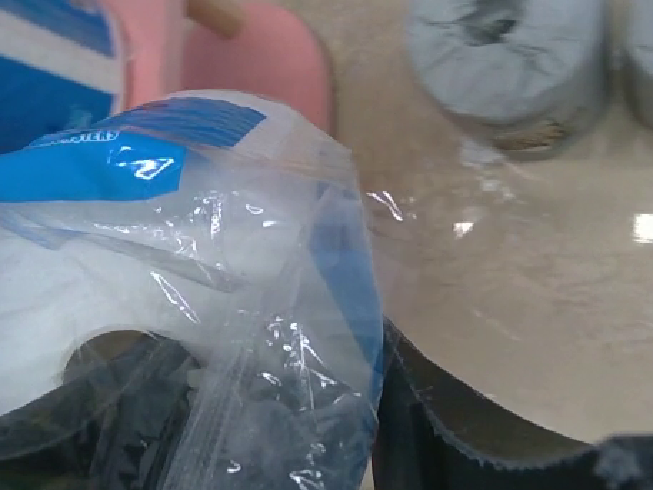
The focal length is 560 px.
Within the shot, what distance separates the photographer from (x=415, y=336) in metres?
0.409

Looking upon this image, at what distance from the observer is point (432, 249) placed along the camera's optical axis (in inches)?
15.98

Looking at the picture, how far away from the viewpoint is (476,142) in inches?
15.52

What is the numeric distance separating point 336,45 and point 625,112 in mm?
222

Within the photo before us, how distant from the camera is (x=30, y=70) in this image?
236 millimetres

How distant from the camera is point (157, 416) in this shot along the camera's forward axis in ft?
0.331

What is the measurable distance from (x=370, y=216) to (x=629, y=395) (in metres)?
0.208

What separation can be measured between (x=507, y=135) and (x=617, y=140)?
92mm

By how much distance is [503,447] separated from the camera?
0.213ft

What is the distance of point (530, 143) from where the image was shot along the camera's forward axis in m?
0.330

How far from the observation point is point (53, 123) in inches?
10.06

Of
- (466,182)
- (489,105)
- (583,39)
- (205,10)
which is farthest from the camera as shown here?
(205,10)

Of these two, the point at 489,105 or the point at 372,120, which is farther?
the point at 372,120

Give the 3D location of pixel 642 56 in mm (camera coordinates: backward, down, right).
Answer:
(-249, -85, 141)

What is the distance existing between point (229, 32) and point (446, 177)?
22.0 cm

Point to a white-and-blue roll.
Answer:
(132,297)

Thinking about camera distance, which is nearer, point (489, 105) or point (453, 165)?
point (489, 105)

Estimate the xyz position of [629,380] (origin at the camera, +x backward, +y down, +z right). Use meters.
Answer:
(-0.343, 0.083, 0.184)
